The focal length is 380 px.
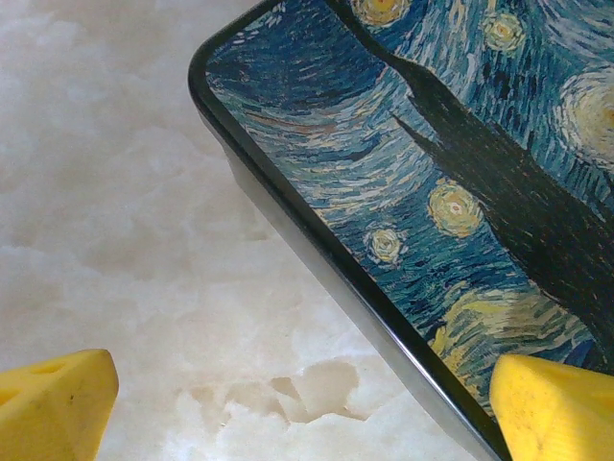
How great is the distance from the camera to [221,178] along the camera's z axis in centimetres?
18.5

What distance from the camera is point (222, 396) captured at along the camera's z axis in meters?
0.17

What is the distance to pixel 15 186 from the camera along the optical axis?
0.18 meters

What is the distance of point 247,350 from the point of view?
0.17m

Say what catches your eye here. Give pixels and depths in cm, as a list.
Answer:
- marbled table [115, 192]: 18.1 cm
- dark starry-night painted box [460, 192]: 11.1 cm

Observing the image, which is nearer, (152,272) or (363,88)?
(363,88)

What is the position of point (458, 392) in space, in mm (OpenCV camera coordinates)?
(41, 41, 97)

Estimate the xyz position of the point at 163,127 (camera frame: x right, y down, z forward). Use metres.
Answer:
(-0.068, -0.053, 0.187)

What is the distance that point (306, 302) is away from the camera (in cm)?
17.8

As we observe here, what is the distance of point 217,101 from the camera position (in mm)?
103

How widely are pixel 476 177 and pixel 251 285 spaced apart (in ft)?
0.36

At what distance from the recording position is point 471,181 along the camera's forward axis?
0.367 ft

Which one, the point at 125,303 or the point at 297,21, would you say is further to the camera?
the point at 125,303

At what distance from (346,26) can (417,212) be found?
0.06 meters

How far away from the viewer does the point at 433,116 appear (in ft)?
0.37

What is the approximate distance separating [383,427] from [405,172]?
4.84 inches

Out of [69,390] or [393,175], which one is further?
[393,175]

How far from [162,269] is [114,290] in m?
0.02
